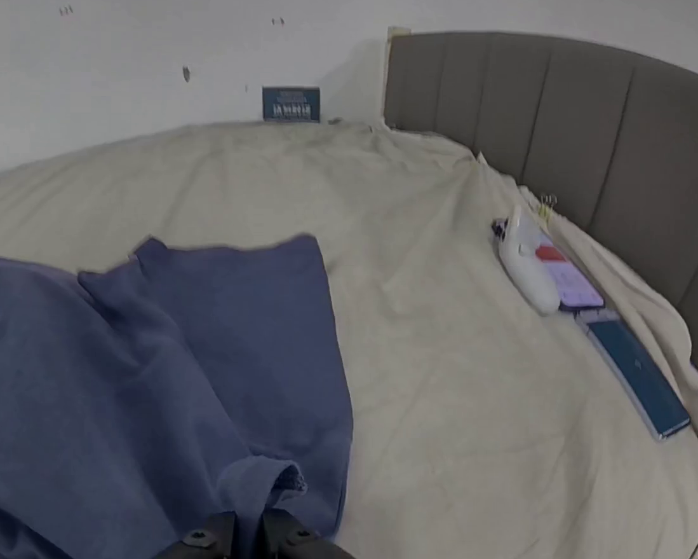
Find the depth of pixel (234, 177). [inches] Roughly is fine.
about 20in
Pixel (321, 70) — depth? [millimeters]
about 1047mm
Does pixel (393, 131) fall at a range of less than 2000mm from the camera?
yes
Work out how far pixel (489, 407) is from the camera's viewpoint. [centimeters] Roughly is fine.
about 22cm
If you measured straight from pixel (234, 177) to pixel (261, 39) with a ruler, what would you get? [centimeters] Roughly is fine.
about 72cm
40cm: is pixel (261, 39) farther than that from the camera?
yes
